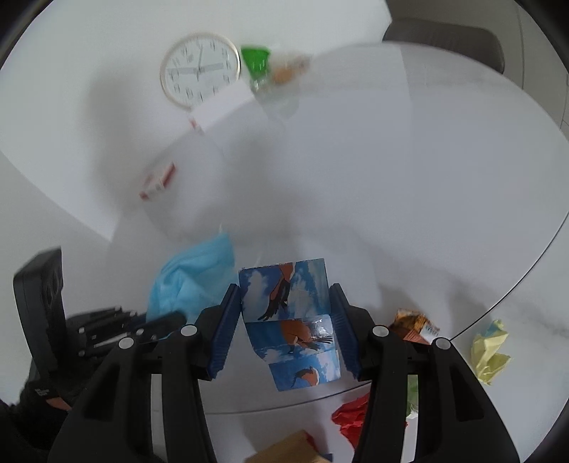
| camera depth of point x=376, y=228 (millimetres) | 222 |
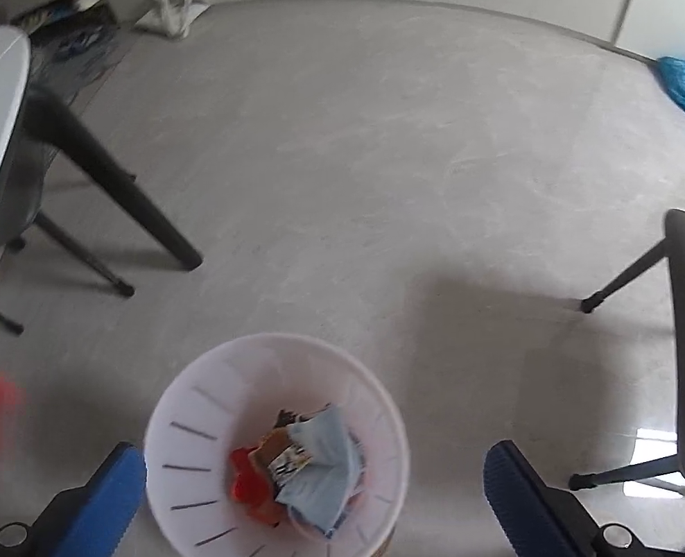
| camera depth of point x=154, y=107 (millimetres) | 1373 |
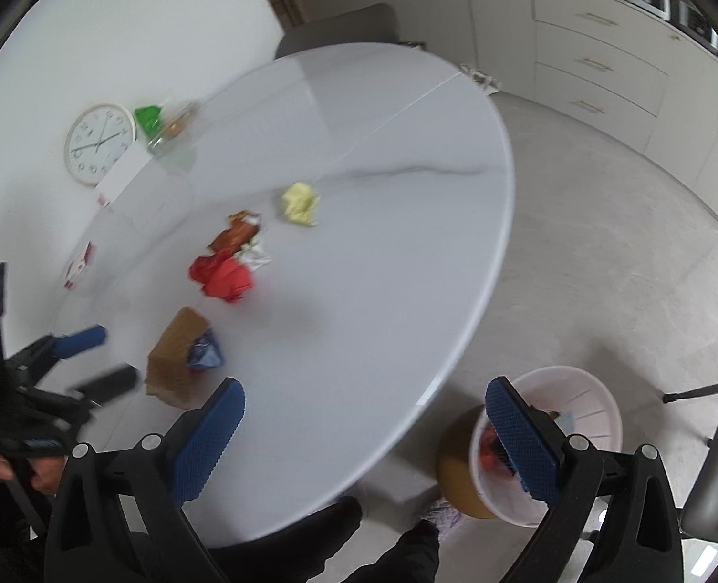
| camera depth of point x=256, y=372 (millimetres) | 243 |
